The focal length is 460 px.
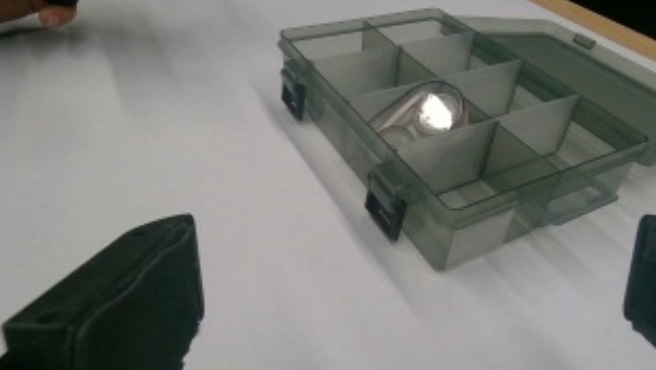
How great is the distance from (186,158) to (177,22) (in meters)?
0.205

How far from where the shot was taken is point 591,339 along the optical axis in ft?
0.599

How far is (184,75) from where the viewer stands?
0.355 metres

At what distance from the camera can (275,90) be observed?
1.113ft

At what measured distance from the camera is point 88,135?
0.296 m

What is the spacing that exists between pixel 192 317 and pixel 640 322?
8.1cm

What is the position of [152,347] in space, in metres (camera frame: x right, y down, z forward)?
(-0.027, 0.025, 0.074)

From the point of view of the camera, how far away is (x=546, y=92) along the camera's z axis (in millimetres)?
276

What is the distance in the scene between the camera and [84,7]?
0.452 meters

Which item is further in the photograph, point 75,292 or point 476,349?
point 476,349

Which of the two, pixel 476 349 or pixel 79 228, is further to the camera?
pixel 79 228

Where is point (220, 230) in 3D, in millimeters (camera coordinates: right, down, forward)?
(-52, 23, 234)

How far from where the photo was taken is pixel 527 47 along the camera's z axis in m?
0.375

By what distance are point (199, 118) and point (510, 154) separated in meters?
0.195

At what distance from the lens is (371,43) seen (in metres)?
0.331

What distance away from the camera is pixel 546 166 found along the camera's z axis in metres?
0.210

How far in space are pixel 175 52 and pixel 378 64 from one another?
0.174 meters

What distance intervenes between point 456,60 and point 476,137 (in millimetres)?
114

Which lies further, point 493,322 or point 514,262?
point 514,262

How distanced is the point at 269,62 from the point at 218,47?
49mm

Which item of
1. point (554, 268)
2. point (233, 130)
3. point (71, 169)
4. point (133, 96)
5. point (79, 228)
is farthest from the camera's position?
point (133, 96)

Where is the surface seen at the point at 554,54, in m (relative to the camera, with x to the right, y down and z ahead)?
(0.191, -0.110, 0.375)

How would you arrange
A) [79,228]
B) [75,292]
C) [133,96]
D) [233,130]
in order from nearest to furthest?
[75,292] → [79,228] → [233,130] → [133,96]
